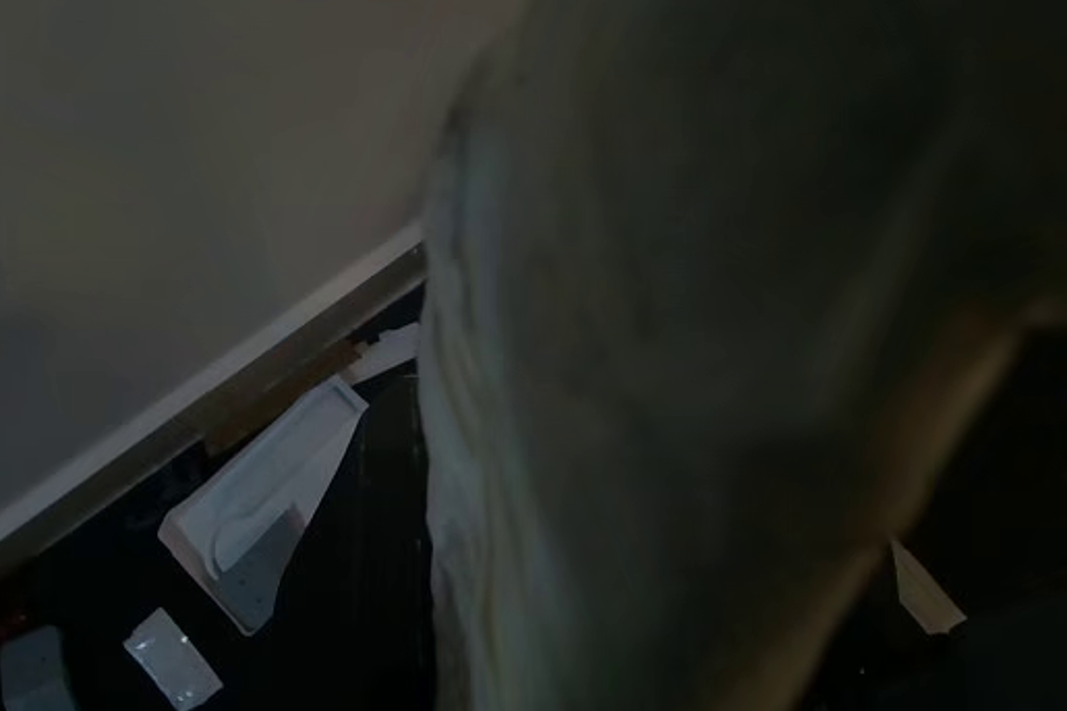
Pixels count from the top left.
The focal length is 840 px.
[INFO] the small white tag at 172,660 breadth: 4 cm
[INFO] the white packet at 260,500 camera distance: 62 cm
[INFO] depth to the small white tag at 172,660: 59 cm
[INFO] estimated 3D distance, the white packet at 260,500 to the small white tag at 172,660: 13 cm
